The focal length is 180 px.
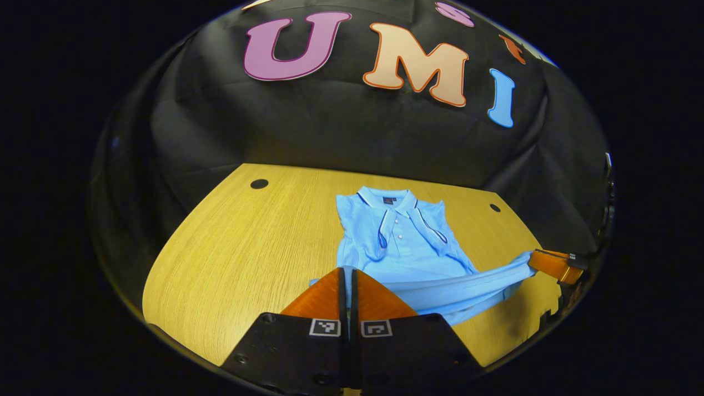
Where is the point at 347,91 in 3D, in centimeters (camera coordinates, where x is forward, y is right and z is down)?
(40.0, -1.1, -32.5)

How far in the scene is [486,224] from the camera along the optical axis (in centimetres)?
41.5

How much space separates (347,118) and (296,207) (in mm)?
311

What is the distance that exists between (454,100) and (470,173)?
31.8 centimetres

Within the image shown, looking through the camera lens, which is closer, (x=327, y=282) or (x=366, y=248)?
(x=327, y=282)

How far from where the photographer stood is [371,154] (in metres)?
0.540

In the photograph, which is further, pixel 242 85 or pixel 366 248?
pixel 242 85

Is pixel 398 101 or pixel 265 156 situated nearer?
pixel 398 101

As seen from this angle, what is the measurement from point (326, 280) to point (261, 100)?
21.01 inches

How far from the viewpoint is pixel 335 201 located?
43.0cm

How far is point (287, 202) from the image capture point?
0.401m

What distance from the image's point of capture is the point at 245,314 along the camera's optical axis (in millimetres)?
166

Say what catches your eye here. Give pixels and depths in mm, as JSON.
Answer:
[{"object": "light blue polo shirt", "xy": [403, 245], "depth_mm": 325}, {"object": "wooden table", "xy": [245, 247], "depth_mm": 270}]

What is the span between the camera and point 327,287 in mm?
108

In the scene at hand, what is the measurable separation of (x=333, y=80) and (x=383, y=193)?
1.263ft

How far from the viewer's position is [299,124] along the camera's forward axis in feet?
1.517

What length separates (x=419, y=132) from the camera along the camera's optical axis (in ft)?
1.572

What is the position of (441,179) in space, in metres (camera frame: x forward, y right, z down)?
(0.590, 0.329, -0.080)
